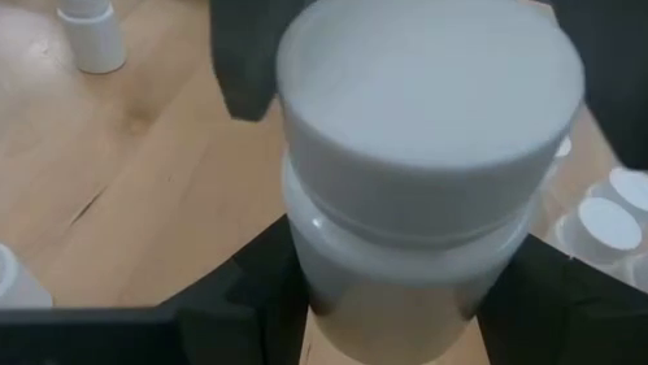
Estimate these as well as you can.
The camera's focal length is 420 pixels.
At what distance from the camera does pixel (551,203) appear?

~33.8 cm.

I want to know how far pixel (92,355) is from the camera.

~3.6 cm.

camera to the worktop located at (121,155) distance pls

~31.3 cm.

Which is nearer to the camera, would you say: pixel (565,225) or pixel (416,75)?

Pixel (416,75).

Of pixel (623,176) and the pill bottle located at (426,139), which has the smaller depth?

The pill bottle located at (426,139).

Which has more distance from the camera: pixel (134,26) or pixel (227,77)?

Pixel (134,26).

